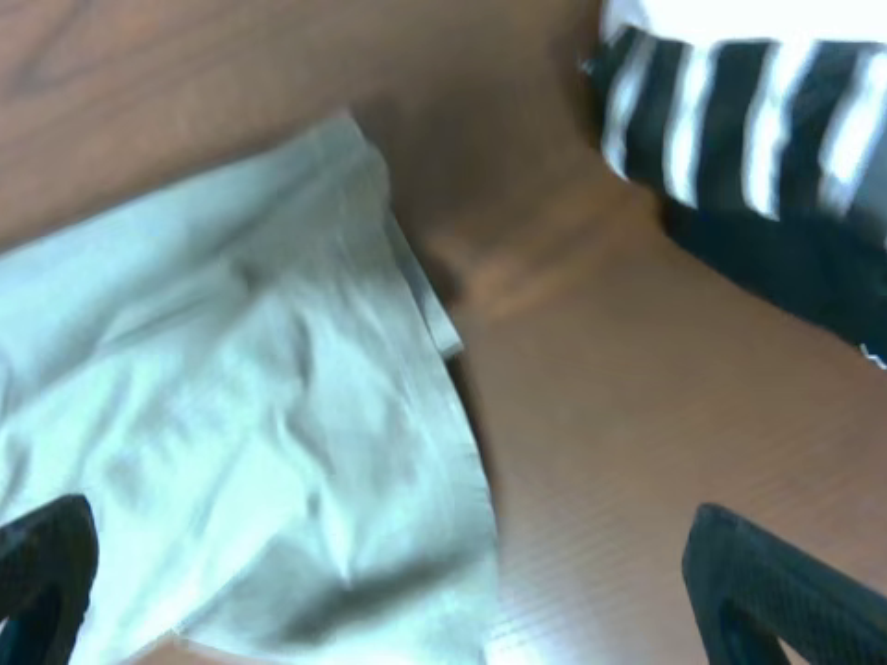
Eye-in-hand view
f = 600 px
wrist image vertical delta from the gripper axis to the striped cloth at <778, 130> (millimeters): up by 50
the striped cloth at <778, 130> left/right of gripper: right
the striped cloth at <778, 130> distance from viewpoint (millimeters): 197
